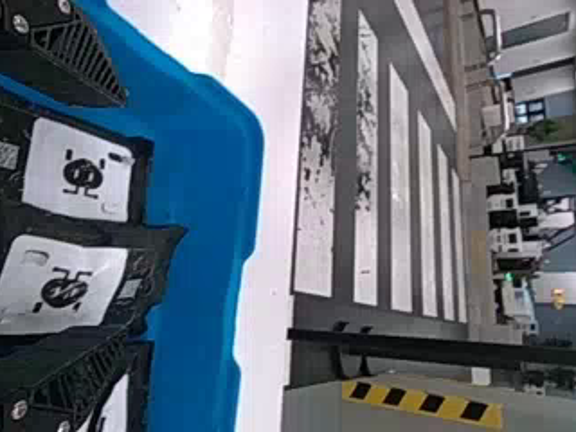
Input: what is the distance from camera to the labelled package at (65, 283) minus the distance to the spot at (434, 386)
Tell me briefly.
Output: -2.05m.
